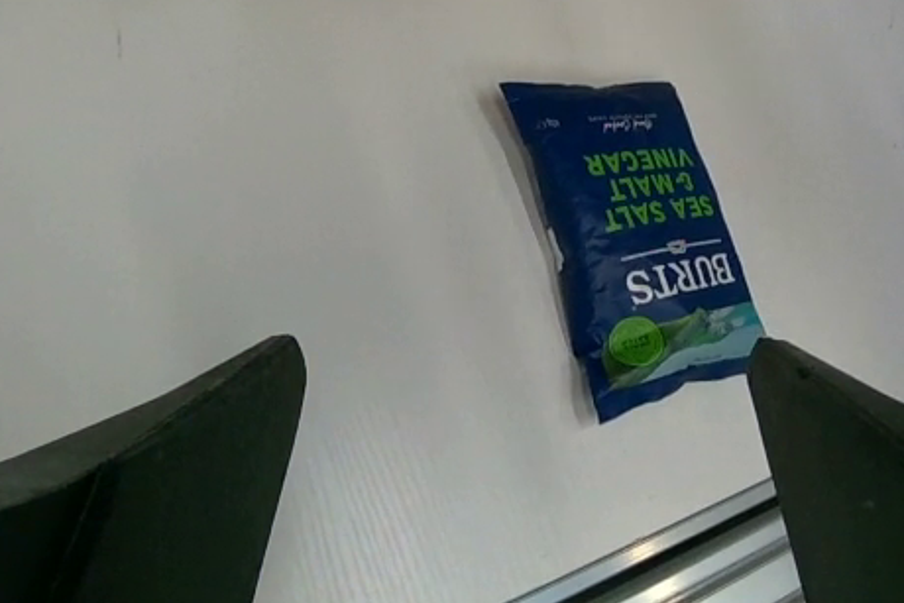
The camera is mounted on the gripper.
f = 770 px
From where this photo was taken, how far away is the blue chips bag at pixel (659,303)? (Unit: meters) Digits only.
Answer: 0.423
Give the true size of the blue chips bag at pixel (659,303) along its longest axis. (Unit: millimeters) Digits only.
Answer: 183
